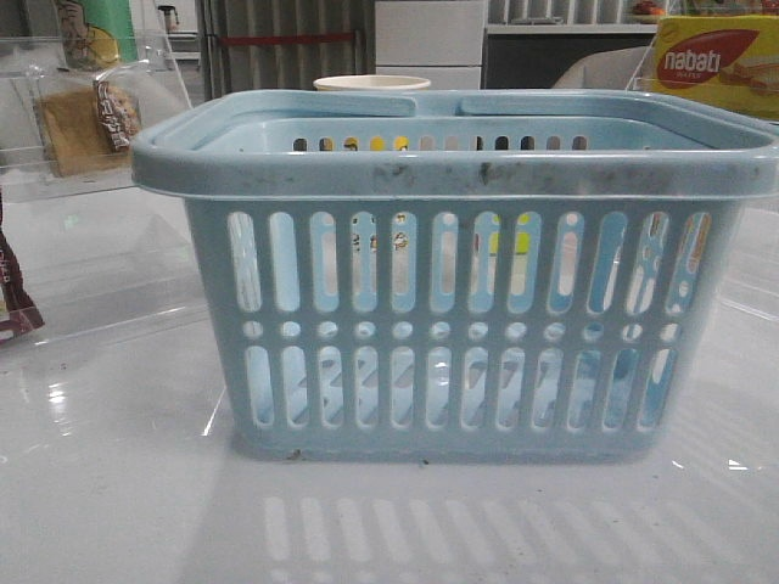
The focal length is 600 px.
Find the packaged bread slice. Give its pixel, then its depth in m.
(89, 111), 0.532 m
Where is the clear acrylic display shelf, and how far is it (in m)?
(97, 268), 0.616 m
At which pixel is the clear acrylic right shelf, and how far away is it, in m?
(645, 69), 0.654 m
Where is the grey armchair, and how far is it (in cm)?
(622, 67), 165.3 cm
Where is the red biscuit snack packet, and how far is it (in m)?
(20, 313), 0.465 m
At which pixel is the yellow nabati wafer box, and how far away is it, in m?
(726, 60), 0.589 m
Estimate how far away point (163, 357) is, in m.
0.456
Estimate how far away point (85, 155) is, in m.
0.534
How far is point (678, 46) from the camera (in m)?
0.626
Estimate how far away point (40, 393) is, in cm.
41.0
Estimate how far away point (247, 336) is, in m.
0.307
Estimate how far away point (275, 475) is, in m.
0.338
